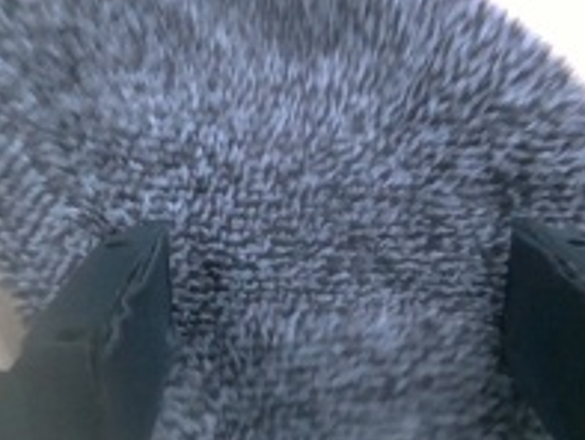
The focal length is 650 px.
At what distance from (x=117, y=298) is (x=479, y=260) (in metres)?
0.056

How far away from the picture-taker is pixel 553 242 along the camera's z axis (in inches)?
3.51

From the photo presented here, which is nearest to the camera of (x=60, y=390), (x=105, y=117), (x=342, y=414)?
(x=60, y=390)

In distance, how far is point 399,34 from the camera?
11.6cm

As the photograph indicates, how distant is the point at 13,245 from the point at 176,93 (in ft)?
0.128

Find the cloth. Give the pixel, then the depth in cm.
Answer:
(310, 176), 10.8 cm

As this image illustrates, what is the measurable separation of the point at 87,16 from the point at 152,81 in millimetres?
17

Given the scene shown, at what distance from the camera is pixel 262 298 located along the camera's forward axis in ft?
0.322

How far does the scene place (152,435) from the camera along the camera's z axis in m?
0.089

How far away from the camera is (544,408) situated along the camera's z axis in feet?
0.279

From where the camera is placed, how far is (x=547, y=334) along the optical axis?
3.33 inches

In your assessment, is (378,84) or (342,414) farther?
(378,84)

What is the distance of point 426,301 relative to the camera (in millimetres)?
99

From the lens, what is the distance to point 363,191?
0.350 ft

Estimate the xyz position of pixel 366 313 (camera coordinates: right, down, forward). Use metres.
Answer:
(0.011, 0.014, 0.098)

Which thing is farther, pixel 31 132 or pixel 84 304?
pixel 31 132

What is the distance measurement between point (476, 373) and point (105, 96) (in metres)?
0.077

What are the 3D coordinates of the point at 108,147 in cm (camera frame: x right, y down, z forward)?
(-3.1, -1.2, 10.9)
